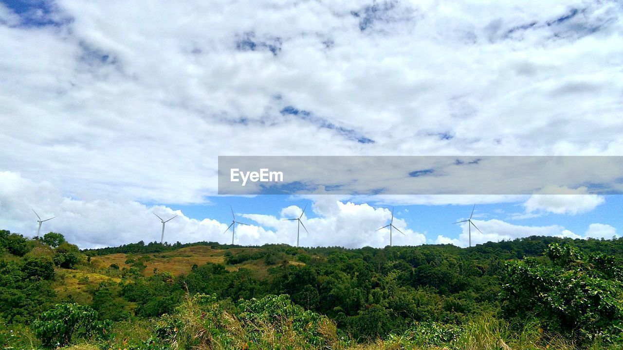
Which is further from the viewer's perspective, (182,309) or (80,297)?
(80,297)

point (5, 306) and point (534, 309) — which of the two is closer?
point (534, 309)

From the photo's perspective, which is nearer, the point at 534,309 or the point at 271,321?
the point at 271,321

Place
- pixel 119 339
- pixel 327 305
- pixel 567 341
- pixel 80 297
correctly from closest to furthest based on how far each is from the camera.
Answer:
pixel 567 341
pixel 119 339
pixel 80 297
pixel 327 305

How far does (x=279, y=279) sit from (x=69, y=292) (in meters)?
29.3

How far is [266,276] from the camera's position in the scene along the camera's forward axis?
6781 centimetres

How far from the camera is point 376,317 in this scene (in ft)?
146

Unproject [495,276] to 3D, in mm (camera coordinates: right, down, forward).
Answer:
(27938, 15390, 58531)

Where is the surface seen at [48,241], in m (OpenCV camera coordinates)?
(-39.30, 10.00, 57.66)

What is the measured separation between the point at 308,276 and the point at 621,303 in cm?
5173

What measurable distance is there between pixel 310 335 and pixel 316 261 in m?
71.0

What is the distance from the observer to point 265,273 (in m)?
70.3

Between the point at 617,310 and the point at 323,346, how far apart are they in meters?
8.51

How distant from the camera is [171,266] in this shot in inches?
2985

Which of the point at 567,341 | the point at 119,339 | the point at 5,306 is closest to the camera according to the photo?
the point at 567,341

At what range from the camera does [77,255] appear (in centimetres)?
5716

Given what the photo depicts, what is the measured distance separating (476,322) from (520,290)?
715cm

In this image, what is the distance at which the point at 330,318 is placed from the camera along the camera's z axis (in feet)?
167

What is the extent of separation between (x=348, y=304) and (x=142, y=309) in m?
27.4

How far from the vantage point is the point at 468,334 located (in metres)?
8.23

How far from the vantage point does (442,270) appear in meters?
60.8

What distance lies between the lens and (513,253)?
238 ft

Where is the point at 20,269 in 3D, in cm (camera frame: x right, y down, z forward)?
(-3363, 1095, 4462)
